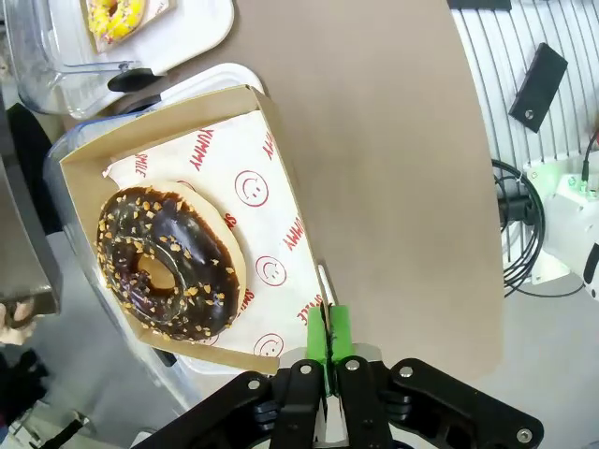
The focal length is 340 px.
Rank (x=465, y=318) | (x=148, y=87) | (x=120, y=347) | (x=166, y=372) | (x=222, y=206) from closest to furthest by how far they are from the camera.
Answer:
(x=222, y=206)
(x=166, y=372)
(x=148, y=87)
(x=465, y=318)
(x=120, y=347)

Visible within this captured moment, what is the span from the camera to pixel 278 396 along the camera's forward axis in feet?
0.325

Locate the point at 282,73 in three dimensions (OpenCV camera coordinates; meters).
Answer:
(-0.019, -0.186, 0.376)

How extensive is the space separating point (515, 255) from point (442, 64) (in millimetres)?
383

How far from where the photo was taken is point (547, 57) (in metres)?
0.394

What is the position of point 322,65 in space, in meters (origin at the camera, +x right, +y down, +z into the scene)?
(0.028, -0.191, 0.364)

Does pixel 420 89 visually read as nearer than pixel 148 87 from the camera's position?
Yes

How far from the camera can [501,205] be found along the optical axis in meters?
0.495

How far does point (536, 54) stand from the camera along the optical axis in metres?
0.404

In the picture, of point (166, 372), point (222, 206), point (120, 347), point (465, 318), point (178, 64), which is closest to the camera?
point (222, 206)

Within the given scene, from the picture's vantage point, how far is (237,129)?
5.53 inches

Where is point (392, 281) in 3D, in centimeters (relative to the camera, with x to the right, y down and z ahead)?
(13.1, 7.2, 45.6)

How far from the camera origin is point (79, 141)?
26.9cm

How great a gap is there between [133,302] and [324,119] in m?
0.308

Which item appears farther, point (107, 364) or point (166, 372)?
point (107, 364)

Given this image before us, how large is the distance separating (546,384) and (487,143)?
163.1 cm

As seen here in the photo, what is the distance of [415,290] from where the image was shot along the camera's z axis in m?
0.456

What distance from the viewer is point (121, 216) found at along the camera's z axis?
0.146m

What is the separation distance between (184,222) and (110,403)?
327.6cm

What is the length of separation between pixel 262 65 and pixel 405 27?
0.176 meters

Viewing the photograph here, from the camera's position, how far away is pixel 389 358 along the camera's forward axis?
1.677ft

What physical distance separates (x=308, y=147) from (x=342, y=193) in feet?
0.232

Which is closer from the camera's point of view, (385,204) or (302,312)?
(302,312)
